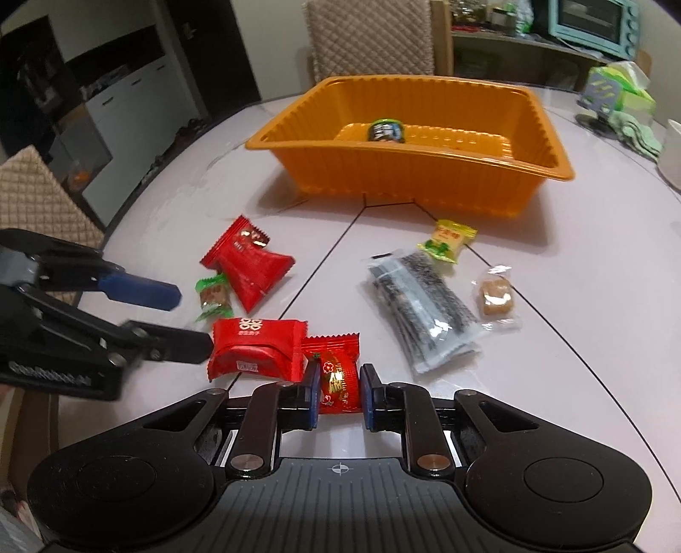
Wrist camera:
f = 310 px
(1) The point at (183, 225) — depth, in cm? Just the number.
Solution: 32.2
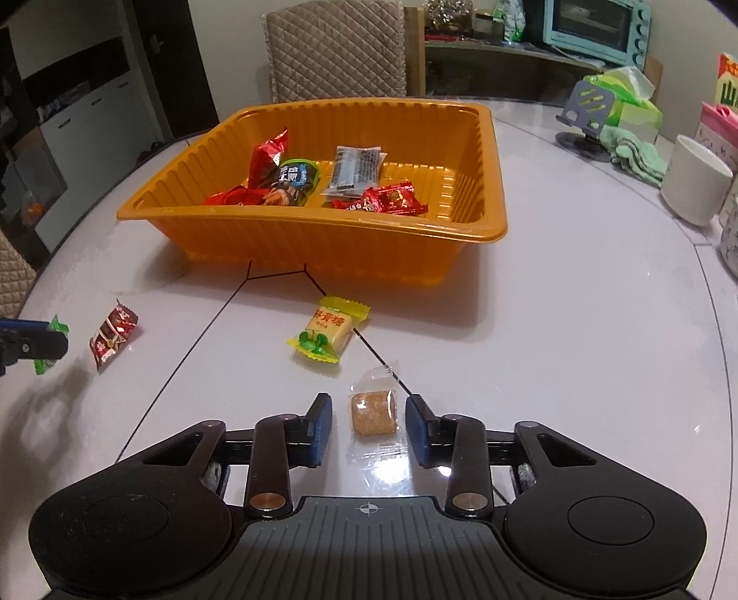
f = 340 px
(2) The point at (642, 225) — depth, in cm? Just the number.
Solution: 26.0
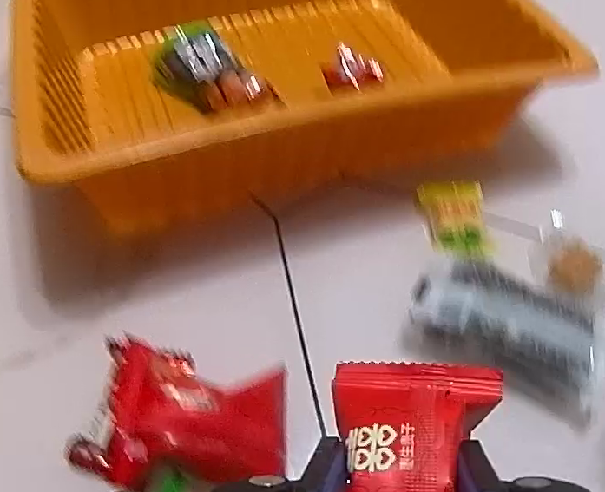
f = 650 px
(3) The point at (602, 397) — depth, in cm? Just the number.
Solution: 25.5
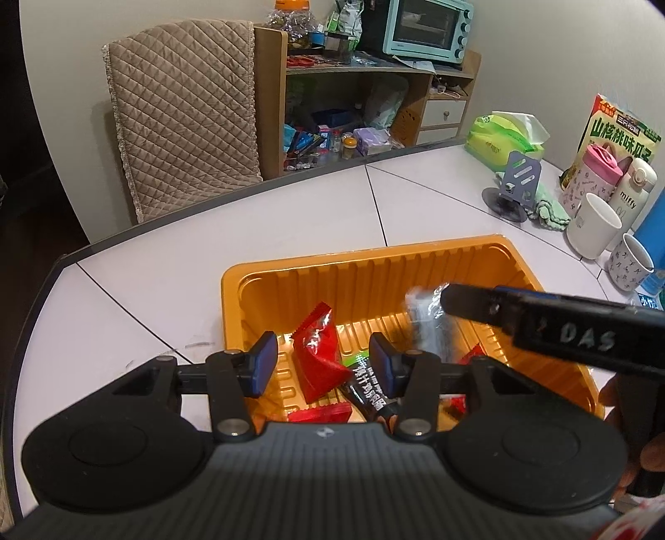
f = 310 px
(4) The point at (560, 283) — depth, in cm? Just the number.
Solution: 34.5
